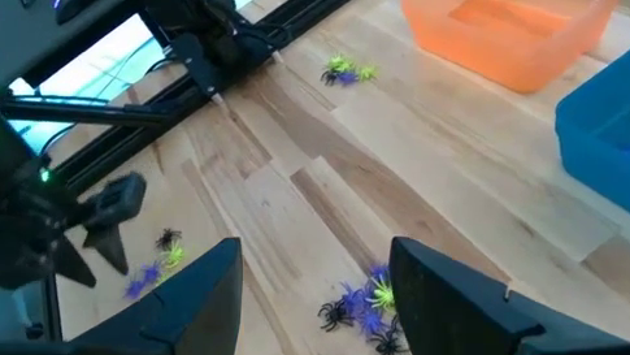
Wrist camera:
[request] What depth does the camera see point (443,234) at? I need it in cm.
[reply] 38.4
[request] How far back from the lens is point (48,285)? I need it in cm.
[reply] 51.6
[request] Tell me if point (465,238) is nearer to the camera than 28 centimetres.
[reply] no
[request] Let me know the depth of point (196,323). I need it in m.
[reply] 0.064
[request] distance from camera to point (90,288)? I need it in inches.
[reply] 19.1
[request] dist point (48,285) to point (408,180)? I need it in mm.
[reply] 466
